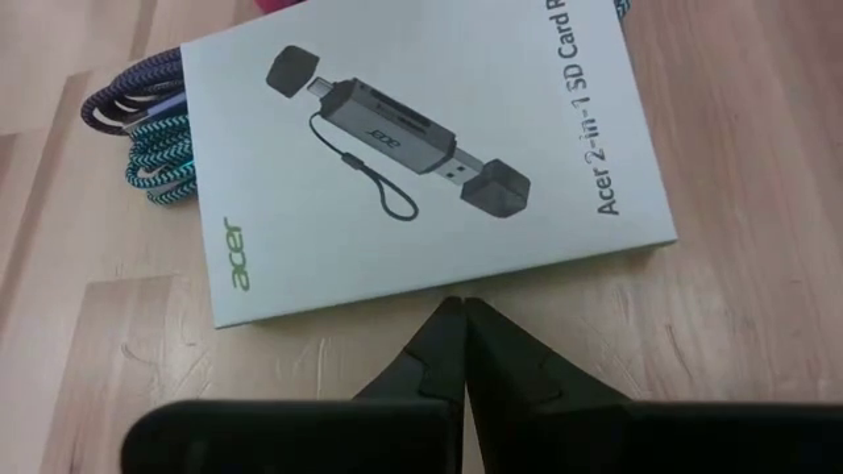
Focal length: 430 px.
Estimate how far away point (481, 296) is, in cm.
11.3
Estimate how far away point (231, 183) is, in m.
0.116
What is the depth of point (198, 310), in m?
0.135
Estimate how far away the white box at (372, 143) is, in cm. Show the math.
Physical size ≈ 11.4 cm
Edges: (198, 176), (637, 93)
Size in the image = √((637 − 198)² + (176 − 93)²) = 447 px
Distance from the camera = focal length × physical size / size in the image = 430 × 11.4 / 447 = 11.0 cm
